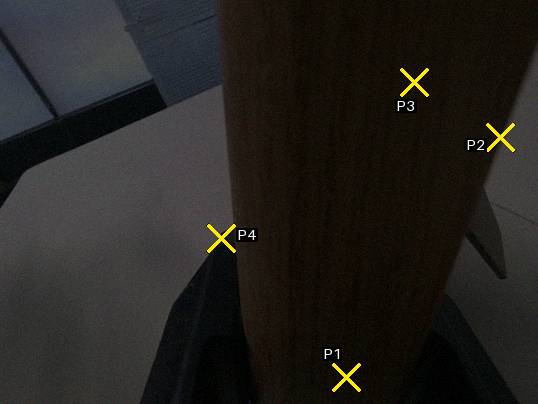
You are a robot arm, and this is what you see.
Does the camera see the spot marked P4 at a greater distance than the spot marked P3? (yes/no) Yes
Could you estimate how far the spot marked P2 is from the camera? 4.4 cm
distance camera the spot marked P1 5.7 cm
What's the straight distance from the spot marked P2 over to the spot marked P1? 4.5 cm
